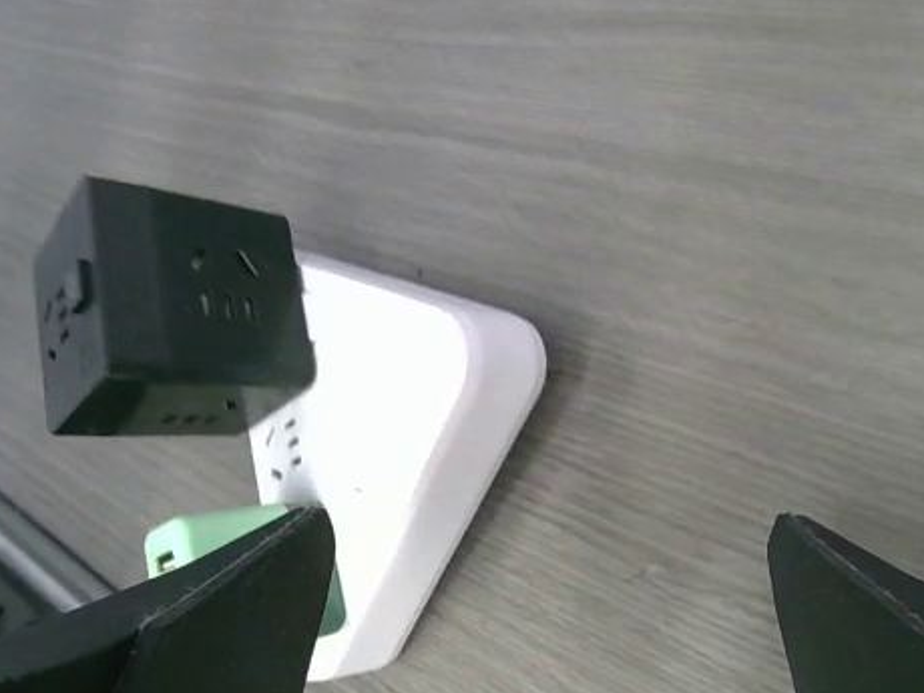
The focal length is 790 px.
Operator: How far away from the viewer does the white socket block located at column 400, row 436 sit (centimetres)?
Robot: 21.7 centimetres
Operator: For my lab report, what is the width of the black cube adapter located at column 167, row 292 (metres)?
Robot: 0.077 metres
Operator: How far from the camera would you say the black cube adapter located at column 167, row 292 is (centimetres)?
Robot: 21.5 centimetres
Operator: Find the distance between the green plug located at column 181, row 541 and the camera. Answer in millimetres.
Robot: 208 millimetres
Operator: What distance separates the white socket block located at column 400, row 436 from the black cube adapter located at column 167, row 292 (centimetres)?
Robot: 7.5 centimetres
